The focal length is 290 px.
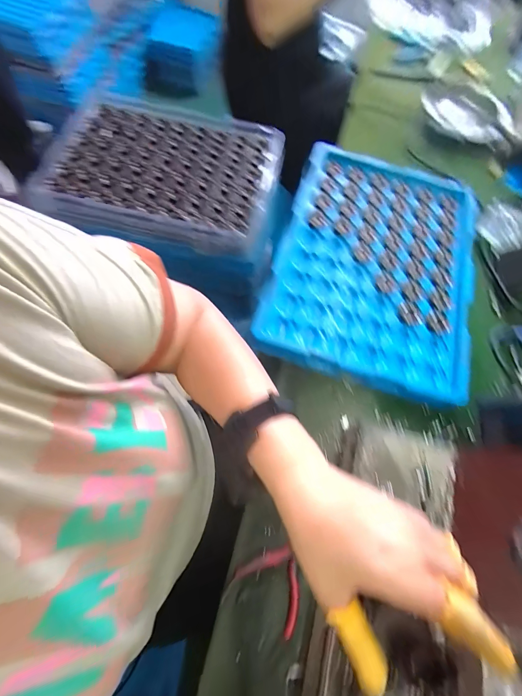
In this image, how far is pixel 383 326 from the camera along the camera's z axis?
39.7cm

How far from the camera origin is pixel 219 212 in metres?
0.495

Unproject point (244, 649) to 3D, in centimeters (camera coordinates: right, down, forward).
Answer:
(-1.5, 27.2, 26.6)

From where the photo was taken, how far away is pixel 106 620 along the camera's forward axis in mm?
209

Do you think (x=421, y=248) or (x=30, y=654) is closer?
(x=30, y=654)

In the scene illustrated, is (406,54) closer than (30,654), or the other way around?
(30,654)

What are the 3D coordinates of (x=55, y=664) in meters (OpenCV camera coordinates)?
(-0.130, 0.201, 0.186)

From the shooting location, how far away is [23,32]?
4.046 feet

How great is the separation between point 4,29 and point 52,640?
2.014m

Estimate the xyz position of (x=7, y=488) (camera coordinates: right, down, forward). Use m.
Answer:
(-0.130, 0.072, 0.151)

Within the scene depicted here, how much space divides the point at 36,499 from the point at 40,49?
1.999 meters

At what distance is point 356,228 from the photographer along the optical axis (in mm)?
452

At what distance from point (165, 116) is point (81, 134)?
6.19 inches

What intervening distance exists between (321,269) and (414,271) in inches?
5.52

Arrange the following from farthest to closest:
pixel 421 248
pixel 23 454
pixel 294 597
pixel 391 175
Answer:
pixel 391 175 → pixel 421 248 → pixel 294 597 → pixel 23 454

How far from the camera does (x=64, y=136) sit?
0.532 metres

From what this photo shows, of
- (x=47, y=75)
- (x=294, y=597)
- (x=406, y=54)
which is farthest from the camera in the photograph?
(x=47, y=75)

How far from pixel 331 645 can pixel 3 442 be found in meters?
0.283

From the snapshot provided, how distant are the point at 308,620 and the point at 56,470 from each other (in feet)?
0.877

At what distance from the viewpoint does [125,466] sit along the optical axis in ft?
0.689

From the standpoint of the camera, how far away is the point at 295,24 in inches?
29.49

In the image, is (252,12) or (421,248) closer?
(421,248)

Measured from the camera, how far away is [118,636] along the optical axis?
0.708 feet
